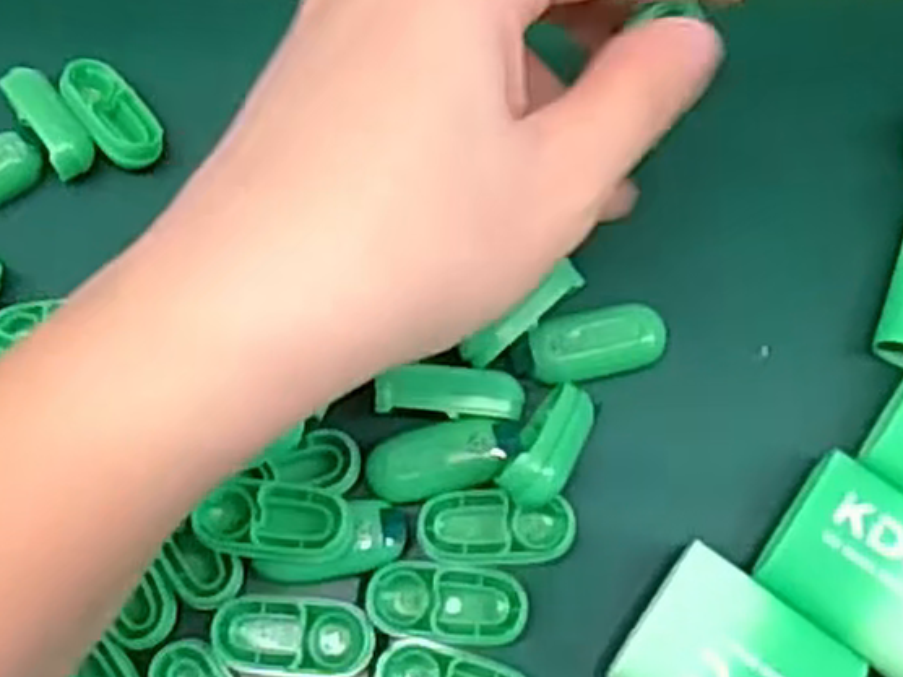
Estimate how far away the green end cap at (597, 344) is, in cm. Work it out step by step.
Edges: (529, 359), (667, 330)
Physical span ≈ 3.3 cm
Span in the image = √((667 - 529)² + (359 - 330)²) = 141 px
Focal length ≈ 1160 px
Depth = focal length · physical span / span in the image = 1160 · 3.3 / 141 = 27.1 cm
